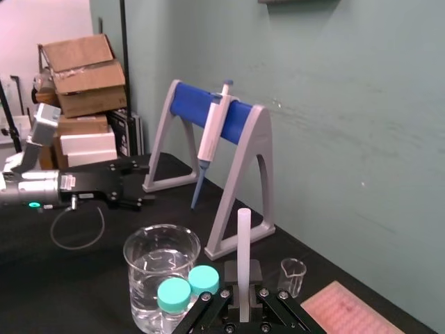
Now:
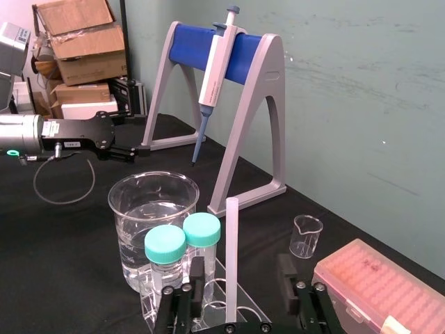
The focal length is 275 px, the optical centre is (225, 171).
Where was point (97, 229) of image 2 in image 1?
[106, 272]
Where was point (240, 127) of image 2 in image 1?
[234, 182]
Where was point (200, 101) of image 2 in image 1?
[199, 157]
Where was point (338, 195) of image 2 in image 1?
[324, 230]
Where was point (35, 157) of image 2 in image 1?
[51, 206]
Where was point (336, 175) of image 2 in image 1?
[322, 211]
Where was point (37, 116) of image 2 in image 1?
[56, 172]
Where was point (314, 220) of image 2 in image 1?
[299, 263]
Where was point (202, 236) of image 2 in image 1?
[204, 287]
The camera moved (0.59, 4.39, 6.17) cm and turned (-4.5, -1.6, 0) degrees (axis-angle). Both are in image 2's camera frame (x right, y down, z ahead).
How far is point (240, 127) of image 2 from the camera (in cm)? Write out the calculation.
Same point in image 1: (234, 182)
Lens distortion: small
Without the rotation = (234, 182) rotated by (4.5, 1.6, 0) degrees = (242, 160)
Parallax in y = 160 - 127 = 33 px
Pixels from centre = 160 - 171 = -11 px
Depth = (focal length * move down - pixels from centre * move ahead) / parallax = (275 * 4.39 - (-11) * 6.17) / 33 = (1207.25 - (-67.87)) / 33 = 1275.12 / 33 = 38.6 cm
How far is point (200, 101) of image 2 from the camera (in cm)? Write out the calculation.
Same point in image 1: (199, 157)
Lens distortion: small
Without the rotation = (199, 157) rotated by (4.5, 1.6, 0) degrees = (207, 135)
Parallax in y = 135 - 101 = 34 px
Pixels from centre = 135 - 171 = -36 px
Depth = (focal length * move down - pixels from centre * move ahead) / parallax = (275 * 4.39 - (-36) * 6.17) / 34 = (1207.25 - (-222.12)) / 34 = 1429.37 / 34 = 42.0 cm
